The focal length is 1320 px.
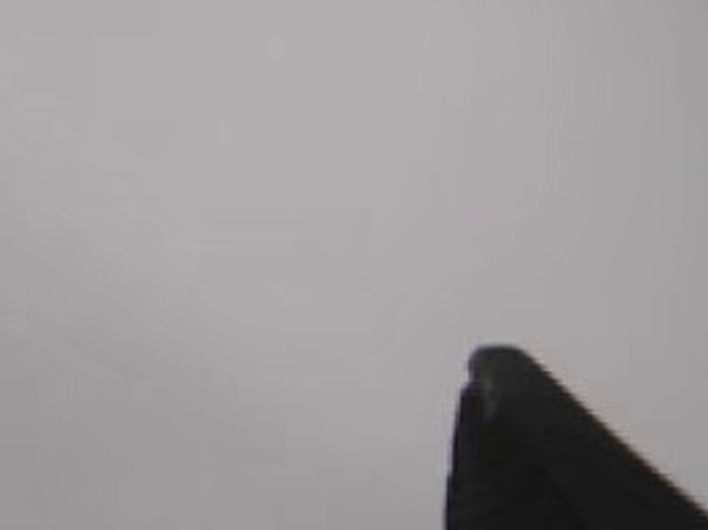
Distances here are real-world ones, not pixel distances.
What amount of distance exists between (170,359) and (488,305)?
97 mm

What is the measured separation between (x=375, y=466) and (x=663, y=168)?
130 millimetres

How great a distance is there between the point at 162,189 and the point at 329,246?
53mm

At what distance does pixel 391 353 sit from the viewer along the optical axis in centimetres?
40.1

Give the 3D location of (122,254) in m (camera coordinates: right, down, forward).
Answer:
(-0.068, -0.003, 0.385)

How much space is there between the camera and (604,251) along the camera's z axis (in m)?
0.419

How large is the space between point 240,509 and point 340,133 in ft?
0.376

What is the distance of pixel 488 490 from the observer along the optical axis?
111 millimetres

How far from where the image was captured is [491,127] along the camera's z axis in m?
0.415

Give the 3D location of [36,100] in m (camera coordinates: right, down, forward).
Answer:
(-0.094, -0.048, 0.384)

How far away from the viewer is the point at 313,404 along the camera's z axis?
394 mm

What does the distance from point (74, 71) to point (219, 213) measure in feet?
0.201

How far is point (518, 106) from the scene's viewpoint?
418mm

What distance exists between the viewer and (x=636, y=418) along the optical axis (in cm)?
41.6

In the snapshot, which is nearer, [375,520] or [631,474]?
[631,474]

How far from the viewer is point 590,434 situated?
0.343 feet

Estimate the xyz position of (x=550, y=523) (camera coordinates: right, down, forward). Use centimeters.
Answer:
(1.3, 1.8, 9.7)

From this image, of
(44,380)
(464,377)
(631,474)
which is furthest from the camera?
(464,377)

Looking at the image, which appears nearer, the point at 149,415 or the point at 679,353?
the point at 149,415

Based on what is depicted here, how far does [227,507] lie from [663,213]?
0.161 m

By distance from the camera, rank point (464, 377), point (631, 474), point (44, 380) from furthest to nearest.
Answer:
point (464, 377)
point (44, 380)
point (631, 474)

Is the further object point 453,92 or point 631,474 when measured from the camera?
point 453,92

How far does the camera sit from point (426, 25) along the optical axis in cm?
41.4
